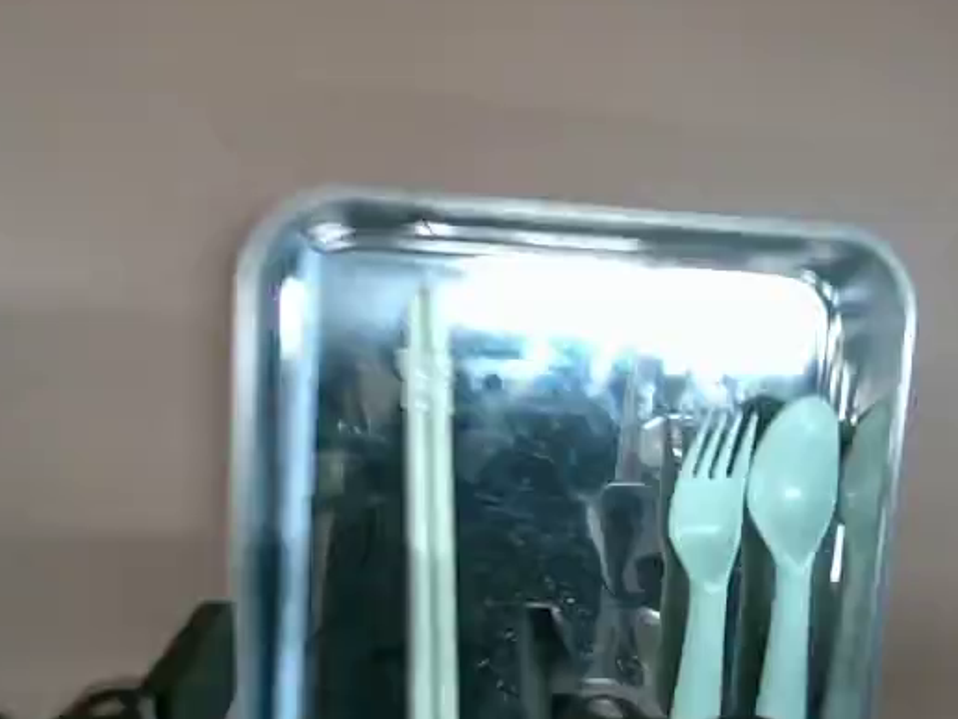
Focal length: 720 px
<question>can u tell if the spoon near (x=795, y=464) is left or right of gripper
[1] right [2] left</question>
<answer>1</answer>
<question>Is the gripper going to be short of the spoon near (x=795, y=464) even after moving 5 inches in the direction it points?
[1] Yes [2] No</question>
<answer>2</answer>
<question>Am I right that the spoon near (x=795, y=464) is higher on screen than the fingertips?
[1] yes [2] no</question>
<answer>1</answer>
